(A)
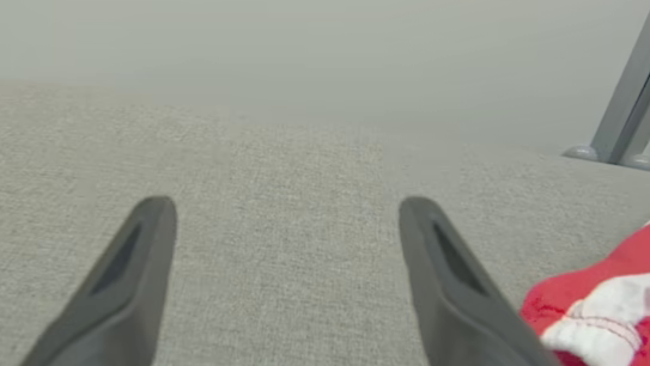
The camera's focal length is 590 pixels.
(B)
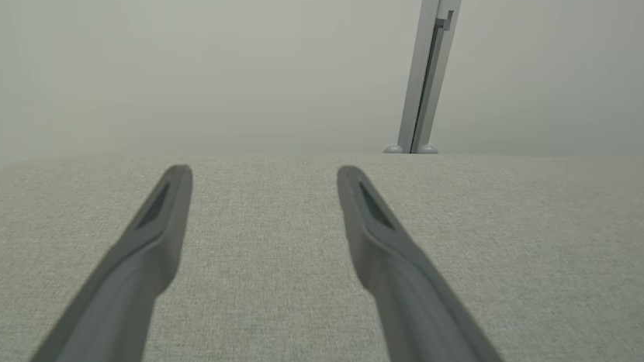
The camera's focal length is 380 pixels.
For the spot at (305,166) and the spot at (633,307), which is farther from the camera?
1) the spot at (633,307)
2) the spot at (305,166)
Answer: 2
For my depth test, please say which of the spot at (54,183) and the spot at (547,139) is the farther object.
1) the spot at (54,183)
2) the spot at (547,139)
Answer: 2
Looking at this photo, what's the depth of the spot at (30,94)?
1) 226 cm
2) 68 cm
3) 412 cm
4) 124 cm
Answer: 2
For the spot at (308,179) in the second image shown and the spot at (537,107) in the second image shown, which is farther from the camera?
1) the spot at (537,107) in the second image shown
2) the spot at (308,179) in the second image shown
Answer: 1
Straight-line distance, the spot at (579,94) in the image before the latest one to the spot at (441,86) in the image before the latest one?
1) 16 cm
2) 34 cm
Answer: 1
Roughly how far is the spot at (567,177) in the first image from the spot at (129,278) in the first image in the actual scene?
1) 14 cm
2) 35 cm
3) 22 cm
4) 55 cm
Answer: 2
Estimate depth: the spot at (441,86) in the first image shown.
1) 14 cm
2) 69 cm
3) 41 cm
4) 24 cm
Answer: 2
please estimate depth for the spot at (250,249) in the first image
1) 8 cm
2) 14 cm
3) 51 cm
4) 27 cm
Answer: 4
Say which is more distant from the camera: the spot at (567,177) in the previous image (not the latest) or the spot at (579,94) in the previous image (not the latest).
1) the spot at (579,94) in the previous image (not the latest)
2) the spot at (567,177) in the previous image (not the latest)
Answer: 1
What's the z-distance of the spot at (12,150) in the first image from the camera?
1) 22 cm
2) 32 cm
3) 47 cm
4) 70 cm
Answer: 2
